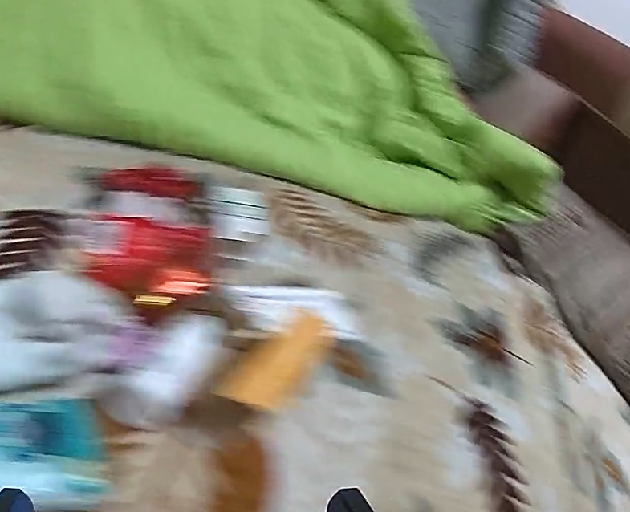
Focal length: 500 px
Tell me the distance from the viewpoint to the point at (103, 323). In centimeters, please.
It's 22.1 centimeters away.
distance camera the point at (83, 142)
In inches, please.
I'd say 18.6 inches.
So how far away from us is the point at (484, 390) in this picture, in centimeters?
42.6 centimeters from the camera.
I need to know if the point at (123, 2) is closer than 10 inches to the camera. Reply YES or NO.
NO
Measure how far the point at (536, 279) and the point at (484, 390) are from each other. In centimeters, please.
My estimate is 39.3 centimeters.
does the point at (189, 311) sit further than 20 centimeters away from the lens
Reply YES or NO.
YES
